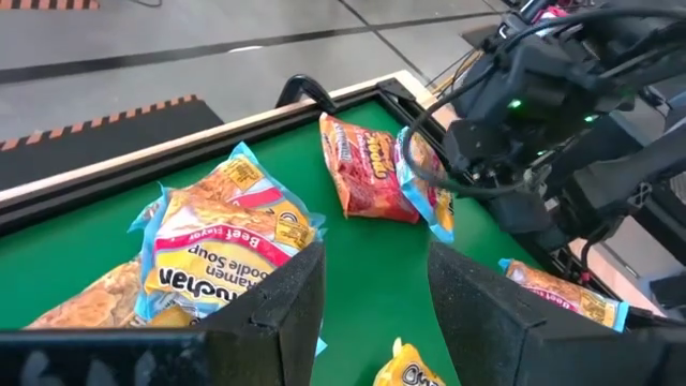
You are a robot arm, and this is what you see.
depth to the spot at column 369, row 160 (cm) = 44.7
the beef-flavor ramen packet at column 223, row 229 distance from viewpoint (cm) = 26.5
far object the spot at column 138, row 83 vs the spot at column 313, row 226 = spot at column 138, row 83
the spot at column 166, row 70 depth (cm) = 165.5
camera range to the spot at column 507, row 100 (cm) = 28.8
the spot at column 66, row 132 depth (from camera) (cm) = 122.0
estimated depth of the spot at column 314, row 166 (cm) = 45.0
